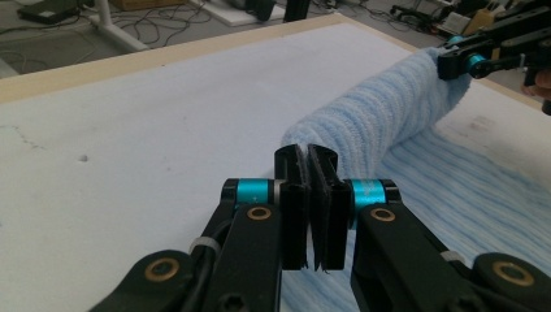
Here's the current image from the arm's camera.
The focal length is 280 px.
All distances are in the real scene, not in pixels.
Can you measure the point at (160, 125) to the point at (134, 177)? 60 mm.
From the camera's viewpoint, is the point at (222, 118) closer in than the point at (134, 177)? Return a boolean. False
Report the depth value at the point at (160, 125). 241 mm.
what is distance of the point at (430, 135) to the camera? 305 mm.
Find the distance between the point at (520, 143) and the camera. 335 mm.
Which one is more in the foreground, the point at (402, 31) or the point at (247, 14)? The point at (247, 14).
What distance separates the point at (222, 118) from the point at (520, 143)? 351 mm.
